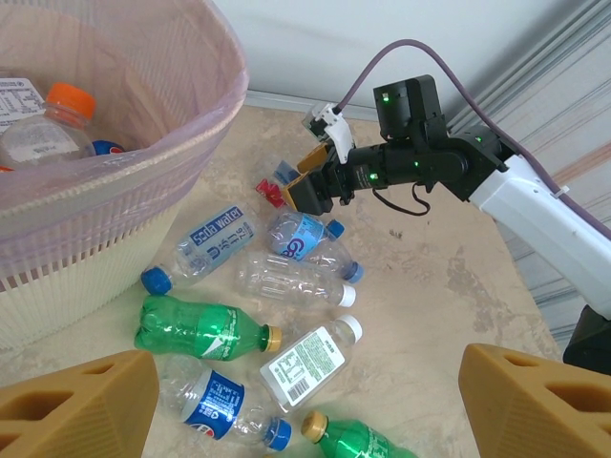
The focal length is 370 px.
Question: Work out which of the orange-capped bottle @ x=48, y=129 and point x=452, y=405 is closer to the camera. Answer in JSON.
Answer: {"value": "orange-capped bottle @ x=48, y=129"}

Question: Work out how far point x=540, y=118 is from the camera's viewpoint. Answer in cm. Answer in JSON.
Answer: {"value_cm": 81.6}

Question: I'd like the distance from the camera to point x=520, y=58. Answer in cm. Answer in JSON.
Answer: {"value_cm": 83.3}

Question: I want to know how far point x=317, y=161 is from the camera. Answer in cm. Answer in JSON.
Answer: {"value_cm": 56.7}

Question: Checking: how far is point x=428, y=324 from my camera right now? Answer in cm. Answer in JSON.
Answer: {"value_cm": 61.5}

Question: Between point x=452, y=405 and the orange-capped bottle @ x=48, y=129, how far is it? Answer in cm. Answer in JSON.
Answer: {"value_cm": 61.5}

